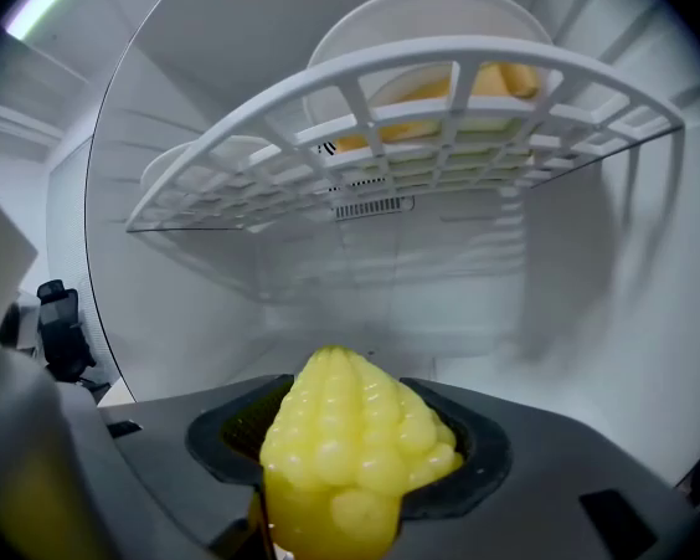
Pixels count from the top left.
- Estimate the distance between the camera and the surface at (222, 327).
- 8.0 inches.
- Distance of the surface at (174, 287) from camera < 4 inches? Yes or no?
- No.
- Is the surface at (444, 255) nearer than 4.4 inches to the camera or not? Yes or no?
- No.
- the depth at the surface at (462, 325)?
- 7.1 inches.
